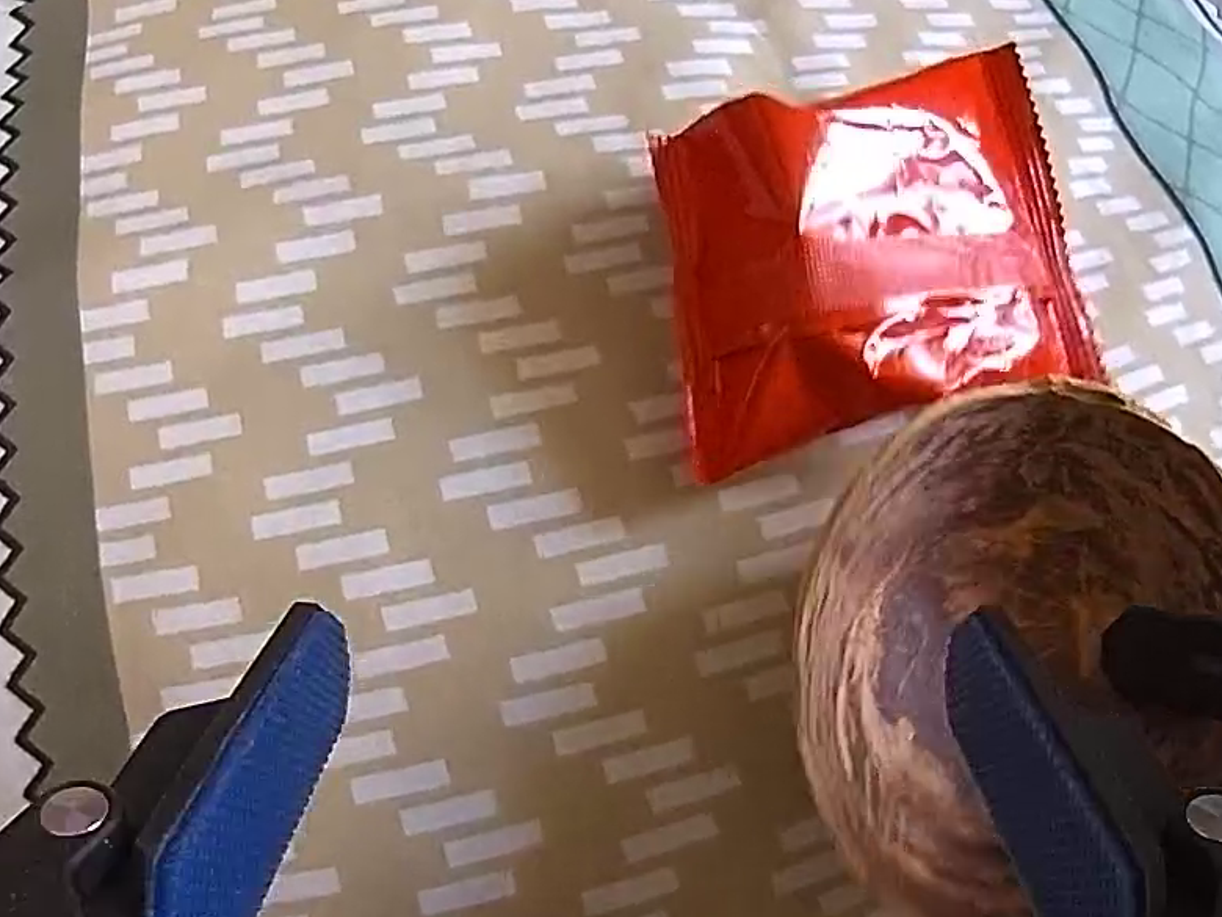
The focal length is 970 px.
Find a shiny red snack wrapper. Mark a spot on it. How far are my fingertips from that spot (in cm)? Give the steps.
Where the fingertips would meet: at (637, 627), depth ≈ 13.1 cm
Shiny red snack wrapper: at (870, 259), depth ≈ 16.9 cm
Forward = object depth − fingertip depth = 16.9 − 13.1 = 3.8 cm
Right of the fingertips ≈ 4.2 cm
Down from the fingertips ≈ -5.6 cm
Straight-line distance = √(forward² + right² + down²) = √(3.8² + 4.2² + (-5.6)²) = 8.0 cm
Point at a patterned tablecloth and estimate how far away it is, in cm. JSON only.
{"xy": [387, 174], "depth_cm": 19.9}
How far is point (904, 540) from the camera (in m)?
0.176
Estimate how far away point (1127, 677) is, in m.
0.162
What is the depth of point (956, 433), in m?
0.175
